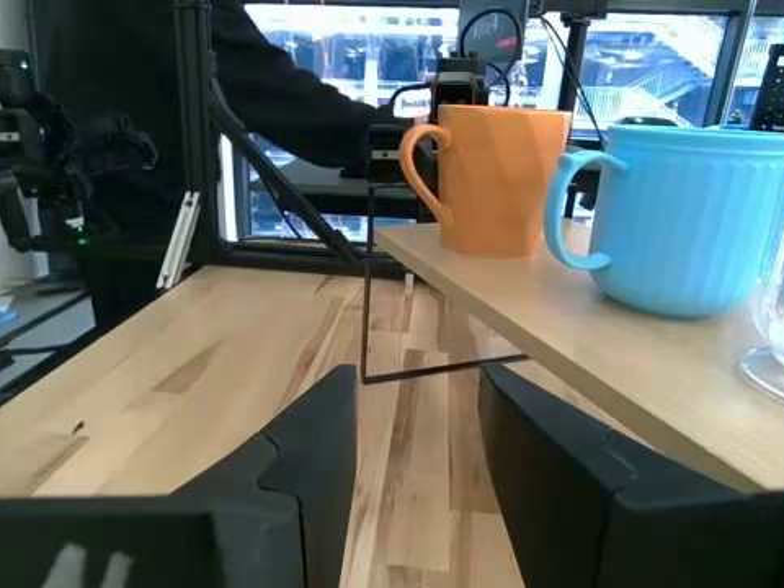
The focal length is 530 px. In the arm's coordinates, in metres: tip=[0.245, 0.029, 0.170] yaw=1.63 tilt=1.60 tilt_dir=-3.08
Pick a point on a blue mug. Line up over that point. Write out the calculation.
Blue mug: at (688, 196)
Spot straight below the gripper: below the image
Error right in the image ≈ 0.132 m
Error up in the image ≈ 0.148 m
Image right, in the arm's axes = (cos(yaw), sin(yaw)) = (cos(1.63), sin(1.63)) = (-0.059, 0.998)
Image up, in the arm's axes = (-sin(yaw), cos(yaw)) = (-0.998, -0.059)
Move = error right × image right + error up × image up = 0.132 × (-0.059, 0.998) + 0.148 × (-0.998, -0.059) = (-0.155, 0.123) m
New position = tip + move = (0.245, 0.029) + (-0.155, 0.123) = (0.090, 0.152) m
Length of the move = √((-0.155)² + 0.123²) = 0.198 m
Already lined up (within 0.02 m)? 0.198 ≥ 0.02, so no
